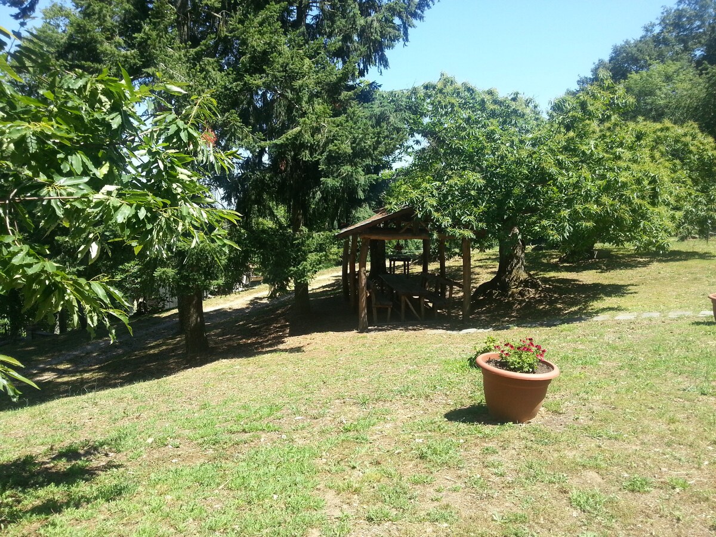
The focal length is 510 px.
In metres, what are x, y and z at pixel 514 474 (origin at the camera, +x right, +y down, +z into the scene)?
(1.31, 1.72, 4.24)

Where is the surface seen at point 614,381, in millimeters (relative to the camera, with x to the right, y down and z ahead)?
(3261, 1435, 6426)

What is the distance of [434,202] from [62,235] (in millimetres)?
7629

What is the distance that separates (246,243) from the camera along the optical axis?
11.6 metres

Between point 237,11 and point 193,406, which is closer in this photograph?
point 193,406

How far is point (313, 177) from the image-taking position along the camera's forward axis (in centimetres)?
1423

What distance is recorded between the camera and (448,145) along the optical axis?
1225cm

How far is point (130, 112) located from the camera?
157 inches

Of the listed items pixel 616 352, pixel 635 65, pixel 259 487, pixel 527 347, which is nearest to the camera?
pixel 259 487

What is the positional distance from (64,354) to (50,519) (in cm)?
1751

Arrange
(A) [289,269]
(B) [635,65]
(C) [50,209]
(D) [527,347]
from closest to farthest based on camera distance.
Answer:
(C) [50,209], (D) [527,347], (A) [289,269], (B) [635,65]

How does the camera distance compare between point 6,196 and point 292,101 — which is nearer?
point 6,196

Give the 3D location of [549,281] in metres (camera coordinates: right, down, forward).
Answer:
(6.58, 0.46, 17.36)

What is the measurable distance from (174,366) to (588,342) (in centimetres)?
1027

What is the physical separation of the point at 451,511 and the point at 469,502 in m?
0.19

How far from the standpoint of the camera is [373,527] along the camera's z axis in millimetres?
3668

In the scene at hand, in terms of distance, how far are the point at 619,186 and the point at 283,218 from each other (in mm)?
10989

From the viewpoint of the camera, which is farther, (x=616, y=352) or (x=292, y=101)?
(x=292, y=101)

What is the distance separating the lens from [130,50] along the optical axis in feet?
37.3

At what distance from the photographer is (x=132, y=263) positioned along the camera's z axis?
35.5 ft

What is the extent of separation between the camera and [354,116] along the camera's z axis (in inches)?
508

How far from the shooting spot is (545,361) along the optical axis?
5.43m

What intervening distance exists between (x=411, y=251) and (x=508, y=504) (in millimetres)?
27940
